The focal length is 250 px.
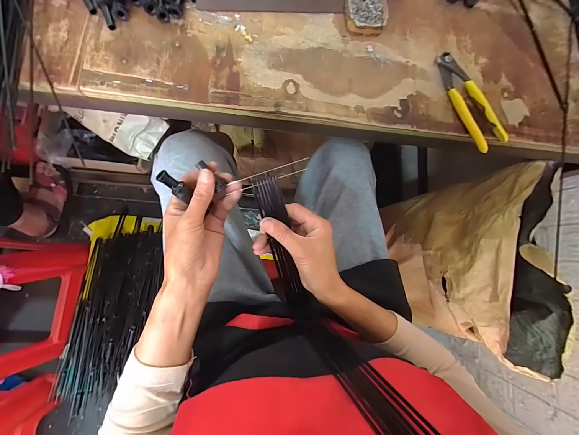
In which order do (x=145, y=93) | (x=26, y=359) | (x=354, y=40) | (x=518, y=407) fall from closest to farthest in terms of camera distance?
1. (x=145, y=93)
2. (x=354, y=40)
3. (x=518, y=407)
4. (x=26, y=359)

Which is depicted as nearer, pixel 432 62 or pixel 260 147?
pixel 432 62

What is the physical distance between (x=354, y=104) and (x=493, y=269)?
1.209 feet

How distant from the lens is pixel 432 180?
90.5 centimetres

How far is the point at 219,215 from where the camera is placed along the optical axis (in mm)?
312

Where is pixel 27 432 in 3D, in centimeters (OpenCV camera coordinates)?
(-79.4, 64.9, 75.8)

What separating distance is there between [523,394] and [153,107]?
979mm

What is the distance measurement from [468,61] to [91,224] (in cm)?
117.1

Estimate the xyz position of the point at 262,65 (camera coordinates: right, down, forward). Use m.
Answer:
(-0.039, -0.221, 0.364)

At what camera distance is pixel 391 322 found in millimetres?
338

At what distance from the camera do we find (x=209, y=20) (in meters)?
0.36

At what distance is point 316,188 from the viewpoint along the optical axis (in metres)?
0.50

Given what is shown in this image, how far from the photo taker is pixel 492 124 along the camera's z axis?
381mm

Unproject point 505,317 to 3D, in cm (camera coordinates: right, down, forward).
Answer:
(36.6, 16.9, 42.4)

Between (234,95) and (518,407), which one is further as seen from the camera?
(518,407)

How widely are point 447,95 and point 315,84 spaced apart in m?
0.21

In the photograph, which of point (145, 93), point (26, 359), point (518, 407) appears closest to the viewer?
point (145, 93)

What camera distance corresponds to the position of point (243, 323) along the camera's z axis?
37.8cm

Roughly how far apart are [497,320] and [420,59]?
460mm

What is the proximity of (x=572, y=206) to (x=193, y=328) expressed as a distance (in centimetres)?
74.6

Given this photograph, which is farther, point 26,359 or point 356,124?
point 26,359

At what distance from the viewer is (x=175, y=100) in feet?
1.11

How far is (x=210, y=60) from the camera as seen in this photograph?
35.3 centimetres
